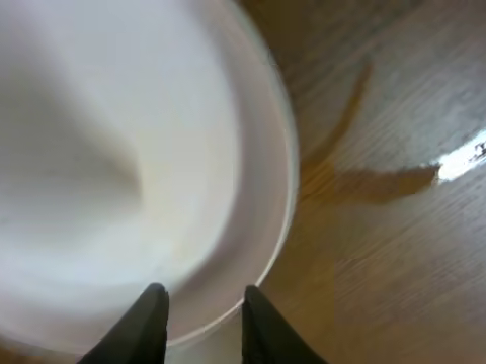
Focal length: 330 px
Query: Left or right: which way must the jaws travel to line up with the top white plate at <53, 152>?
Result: Looks like left.
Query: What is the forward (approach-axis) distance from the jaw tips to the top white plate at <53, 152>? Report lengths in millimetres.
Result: Roughly 74 millimetres ahead of the tips.
